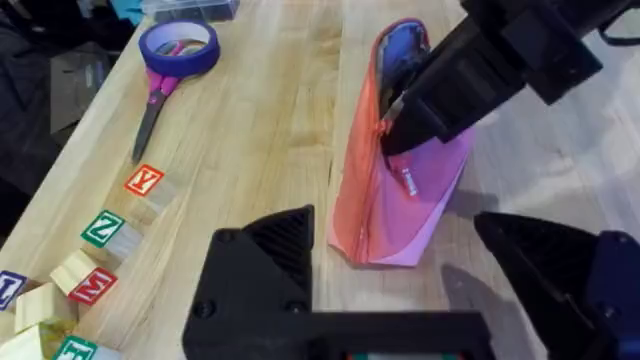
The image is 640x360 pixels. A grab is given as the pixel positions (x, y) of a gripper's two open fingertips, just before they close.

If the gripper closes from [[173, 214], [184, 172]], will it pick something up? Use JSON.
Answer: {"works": false, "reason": "slips"}

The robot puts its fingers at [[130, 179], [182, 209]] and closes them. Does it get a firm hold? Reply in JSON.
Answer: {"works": true}

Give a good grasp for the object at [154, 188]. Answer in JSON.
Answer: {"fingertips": [[129, 214], [176, 171]]}

